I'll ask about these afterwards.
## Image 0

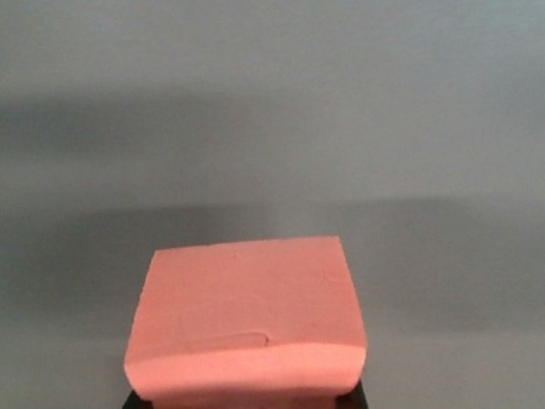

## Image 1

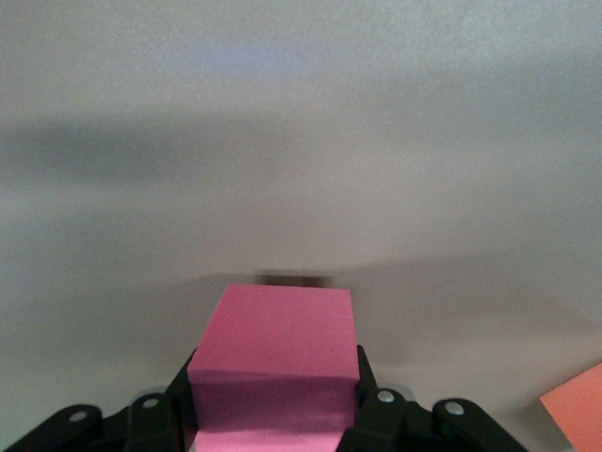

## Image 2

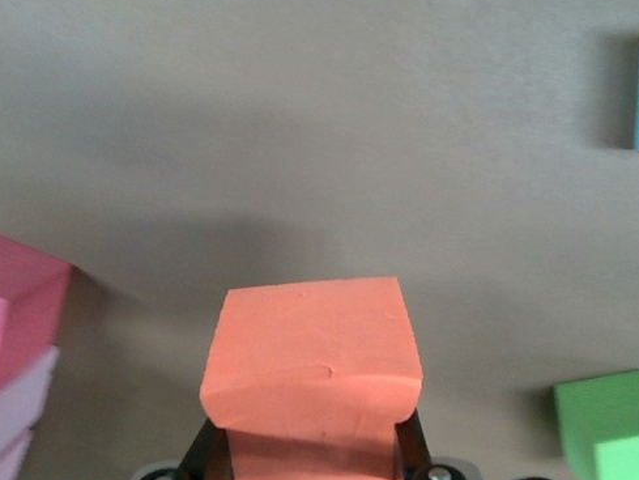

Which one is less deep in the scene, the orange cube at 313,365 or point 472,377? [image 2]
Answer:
orange cube at 313,365
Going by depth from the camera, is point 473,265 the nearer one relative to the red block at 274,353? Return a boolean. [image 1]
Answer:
false
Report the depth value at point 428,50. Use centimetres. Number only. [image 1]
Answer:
15.1
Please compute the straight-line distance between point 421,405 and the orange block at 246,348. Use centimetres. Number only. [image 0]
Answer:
21.8
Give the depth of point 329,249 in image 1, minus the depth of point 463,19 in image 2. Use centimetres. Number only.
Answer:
-7.6
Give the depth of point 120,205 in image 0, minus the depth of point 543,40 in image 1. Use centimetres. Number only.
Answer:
15.0
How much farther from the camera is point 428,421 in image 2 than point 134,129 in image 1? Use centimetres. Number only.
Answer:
16.7
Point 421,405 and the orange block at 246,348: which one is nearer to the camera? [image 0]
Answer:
orange block at 246,348
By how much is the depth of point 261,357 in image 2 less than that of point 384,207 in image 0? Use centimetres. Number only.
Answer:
13.5
